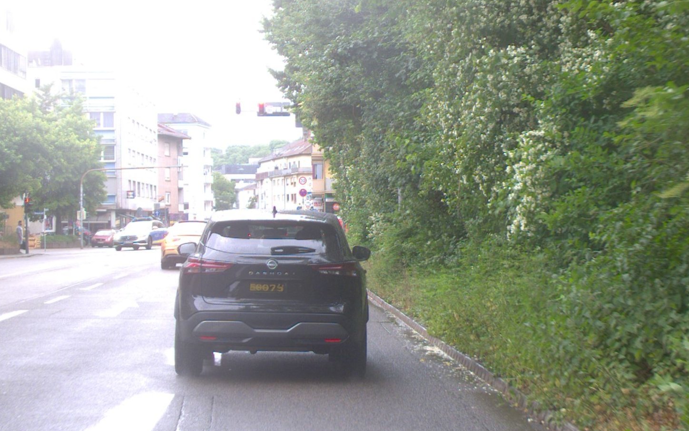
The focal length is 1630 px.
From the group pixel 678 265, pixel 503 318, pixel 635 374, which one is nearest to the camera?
pixel 635 374

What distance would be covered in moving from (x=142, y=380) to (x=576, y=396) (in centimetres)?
544

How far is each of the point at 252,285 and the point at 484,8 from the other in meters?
3.51

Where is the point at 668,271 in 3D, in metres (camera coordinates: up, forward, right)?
(-0.39, 11.53, 2.29)

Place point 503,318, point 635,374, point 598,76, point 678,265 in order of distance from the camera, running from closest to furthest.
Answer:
point 635,374, point 678,265, point 598,76, point 503,318

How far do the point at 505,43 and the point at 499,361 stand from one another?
10.2 feet

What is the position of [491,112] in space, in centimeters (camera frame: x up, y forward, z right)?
(97, 1545, 139)

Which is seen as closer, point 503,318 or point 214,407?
point 214,407

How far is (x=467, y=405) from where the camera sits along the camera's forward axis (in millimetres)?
13458

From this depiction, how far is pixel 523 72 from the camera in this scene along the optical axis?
1460 cm

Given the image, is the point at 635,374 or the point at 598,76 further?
the point at 598,76

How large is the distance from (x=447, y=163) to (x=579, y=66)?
674 cm

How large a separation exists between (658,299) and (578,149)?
10.3 feet

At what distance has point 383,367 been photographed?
16.8 meters

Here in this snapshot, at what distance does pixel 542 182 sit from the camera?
1360 cm

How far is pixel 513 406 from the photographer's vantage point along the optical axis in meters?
13.2

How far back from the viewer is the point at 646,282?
11.4 metres

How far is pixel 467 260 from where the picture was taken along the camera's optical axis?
22.3 m

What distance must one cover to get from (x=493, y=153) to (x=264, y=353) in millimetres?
3527

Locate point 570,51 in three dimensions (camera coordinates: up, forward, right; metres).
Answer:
(1.55, 15.56, 2.15)

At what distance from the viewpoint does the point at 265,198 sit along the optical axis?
14.5 meters

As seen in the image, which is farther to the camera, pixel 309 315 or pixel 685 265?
pixel 309 315

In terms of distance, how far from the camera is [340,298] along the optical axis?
569 inches
